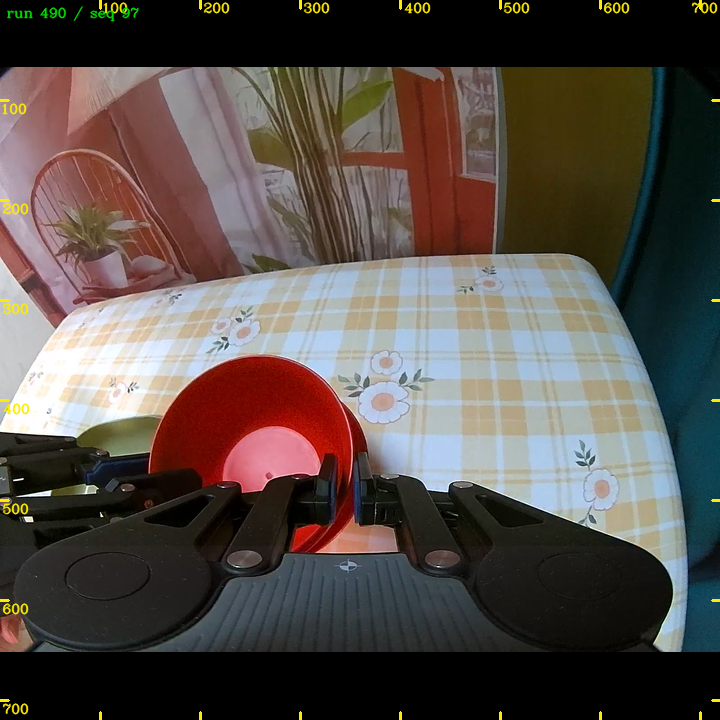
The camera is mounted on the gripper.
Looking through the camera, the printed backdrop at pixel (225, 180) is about 37.8 cm away.
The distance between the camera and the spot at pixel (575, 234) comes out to 33.8 cm.
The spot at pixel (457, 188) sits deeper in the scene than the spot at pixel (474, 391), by 8.4 cm.
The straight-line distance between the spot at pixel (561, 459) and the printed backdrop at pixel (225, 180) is 48.5 cm.
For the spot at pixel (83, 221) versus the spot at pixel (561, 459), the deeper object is the spot at pixel (83, 221).
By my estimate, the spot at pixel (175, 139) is 32.2 cm from the camera.
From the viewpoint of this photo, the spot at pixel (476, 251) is 38.1 cm away.
